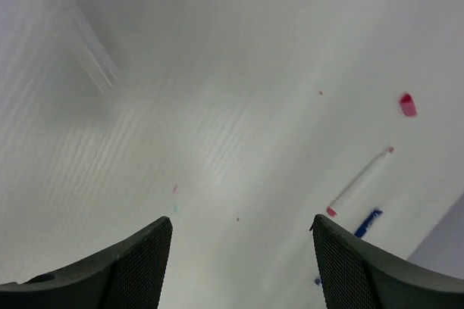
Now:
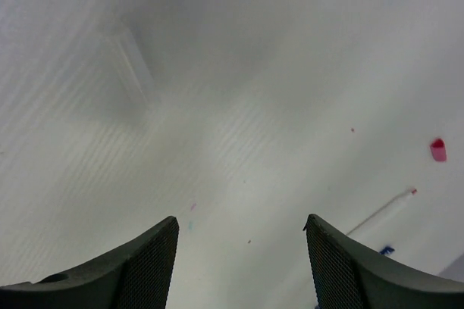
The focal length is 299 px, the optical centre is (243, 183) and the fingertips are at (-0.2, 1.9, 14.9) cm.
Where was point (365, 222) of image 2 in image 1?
[348, 187]
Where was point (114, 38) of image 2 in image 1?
[64, 16]
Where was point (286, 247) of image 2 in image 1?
[275, 222]
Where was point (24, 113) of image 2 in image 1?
out of view
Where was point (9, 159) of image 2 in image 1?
out of view
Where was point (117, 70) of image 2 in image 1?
[73, 52]
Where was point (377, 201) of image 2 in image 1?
[356, 164]
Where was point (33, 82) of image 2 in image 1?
out of view
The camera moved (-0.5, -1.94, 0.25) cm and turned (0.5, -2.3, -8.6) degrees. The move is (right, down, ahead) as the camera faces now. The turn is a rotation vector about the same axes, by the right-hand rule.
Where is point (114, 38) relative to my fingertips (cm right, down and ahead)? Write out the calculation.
Match in image 1: (64, 16)
Lens distortion: small
Without the rotation = (64, 16) rotated by (-0.5, 2.3, 8.6) degrees = (107, 0)
Parallax in y = 0 - 38 = -38 px
Pixels from centre = 0 - 183 = -183 px
Depth = (focal length * move down - pixels from centre * move ahead) / parallax = (299 * (-1.94) - (-183) * 0.25) / (-38) = (-580.06 - (-45.75)) / (-38) = -534.31 / (-38) = 14.1 cm
Right of the camera: about -6.1 cm
Down from the camera: about -7.0 cm
Offset = (right, down, depth) - fingertips = (-6.1, -7.0, 14.1) - (-0.2, 1.9, 14.9) = (-5.9, -8.9, -0.8) cm
Between the fingers? no
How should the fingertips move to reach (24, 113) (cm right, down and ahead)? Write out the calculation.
Match in image 1: out of view, so can't triangulate
Estimated depth: about 14.5 cm
Right of the camera: about -10.8 cm
Down from the camera: about -3.5 cm
Offset = (right, down, depth) - fingertips = (-10.8, -3.5, 14.5) - (-0.2, 1.9, 14.9) = (-10.6, -5.4, -0.4) cm
Between the fingers? no
